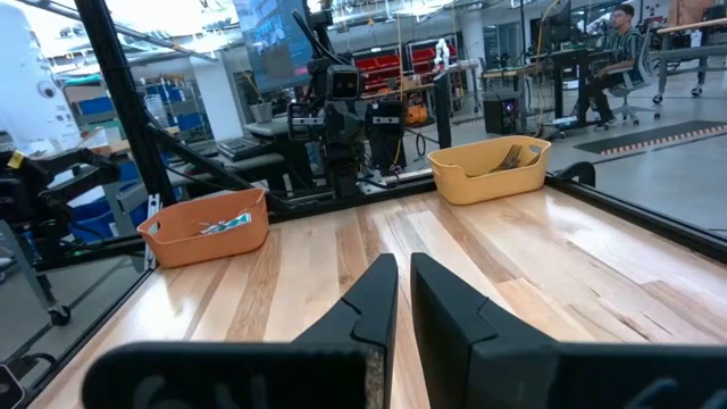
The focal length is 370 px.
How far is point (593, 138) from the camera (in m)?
3.76
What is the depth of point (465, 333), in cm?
6.5
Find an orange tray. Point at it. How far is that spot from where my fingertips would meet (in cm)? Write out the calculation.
Where the fingertips would meet: pixel (404, 269), depth ≈ 10.9 cm
Orange tray: pixel (180, 245), depth ≈ 60.3 cm
Forward = object depth - fingertip depth = 60.3 - 10.9 = 49.4 cm
Right of the fingertips ≈ -32.1 cm
Down from the fingertips ≈ 4.7 cm
Distance = √(forward² + right² + down²) = √(49.4² + (-32.1)² + 4.7²) = 59.1 cm
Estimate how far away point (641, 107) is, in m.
4.36
